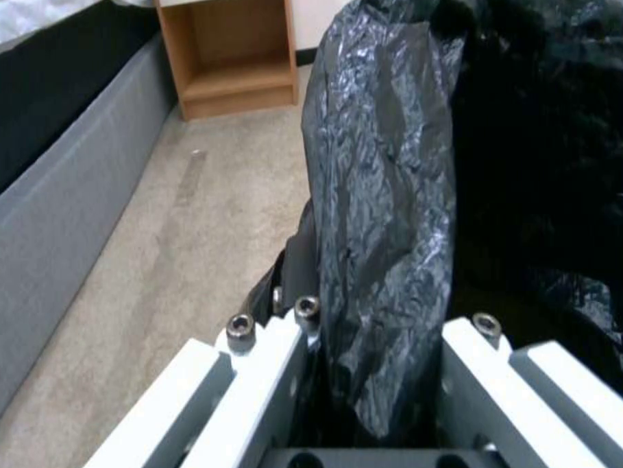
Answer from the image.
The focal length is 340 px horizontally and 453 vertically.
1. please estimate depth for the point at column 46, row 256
57.7 cm, roughly.
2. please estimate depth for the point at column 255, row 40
129.2 cm, roughly.
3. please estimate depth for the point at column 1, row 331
49.2 cm, roughly.
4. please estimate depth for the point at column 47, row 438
46.7 cm, roughly.
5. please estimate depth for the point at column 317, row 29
132.4 cm, roughly.
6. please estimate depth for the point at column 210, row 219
76.6 cm, roughly.
